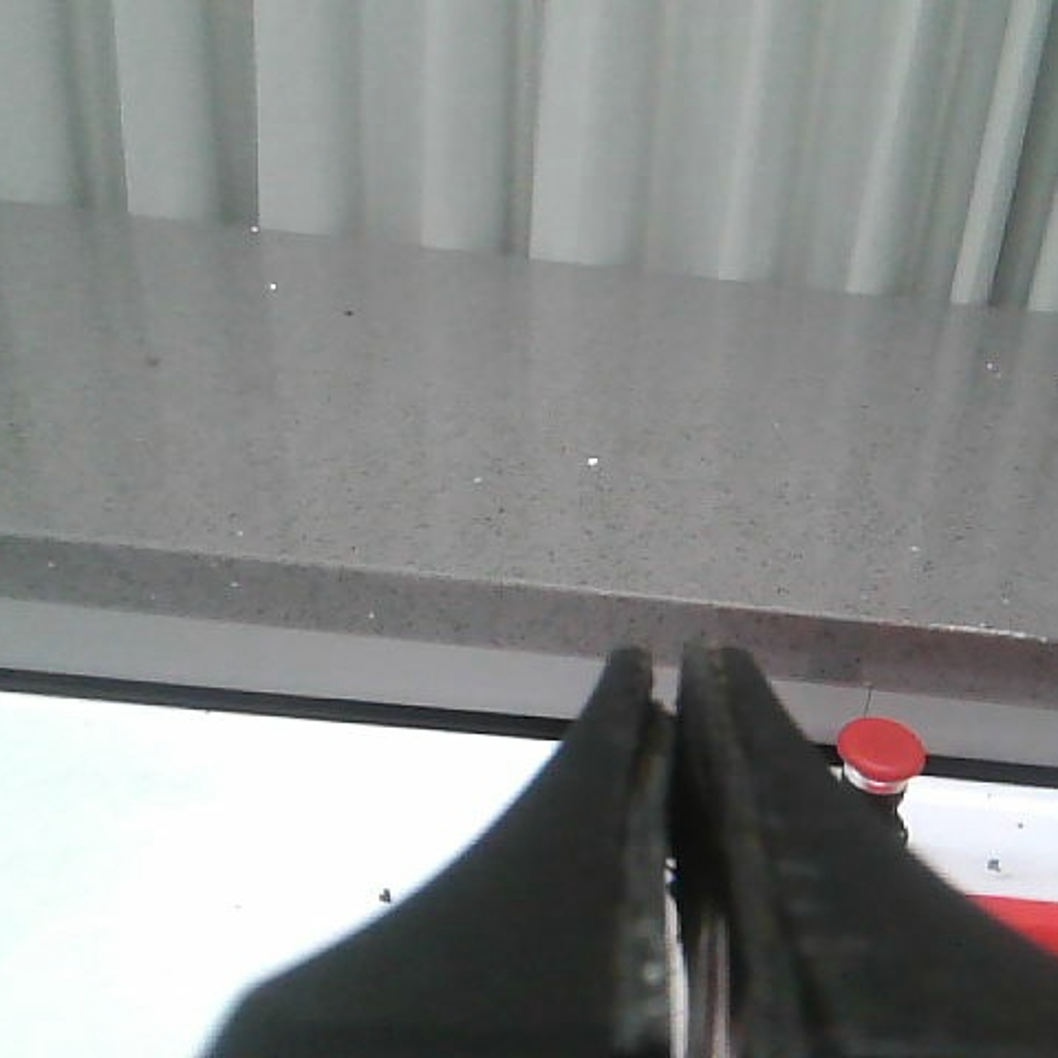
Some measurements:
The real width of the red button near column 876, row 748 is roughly 1.5 in.
